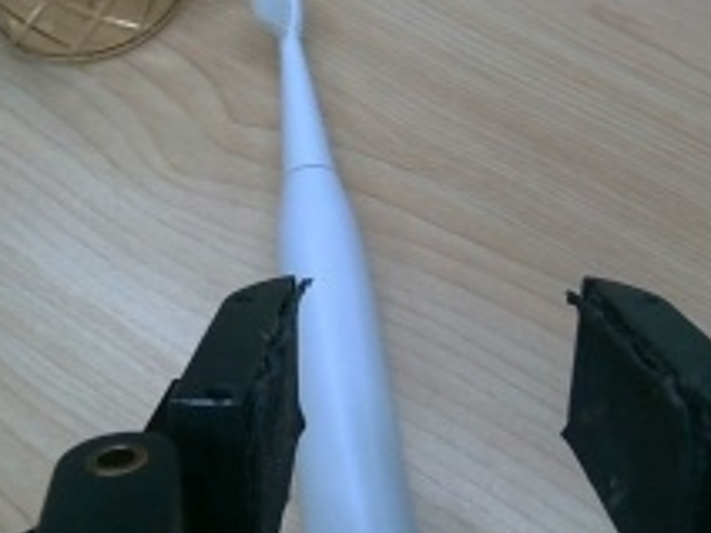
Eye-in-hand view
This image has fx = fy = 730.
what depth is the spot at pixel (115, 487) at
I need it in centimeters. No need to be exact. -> 6 cm.
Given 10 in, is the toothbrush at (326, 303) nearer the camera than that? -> Yes.
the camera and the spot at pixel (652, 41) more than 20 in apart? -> No.
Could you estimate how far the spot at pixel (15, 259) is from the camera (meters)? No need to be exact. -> 0.21 m.
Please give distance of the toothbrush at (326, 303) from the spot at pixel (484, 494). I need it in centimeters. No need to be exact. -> 6 cm.
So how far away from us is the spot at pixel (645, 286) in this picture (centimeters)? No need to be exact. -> 20 cm.
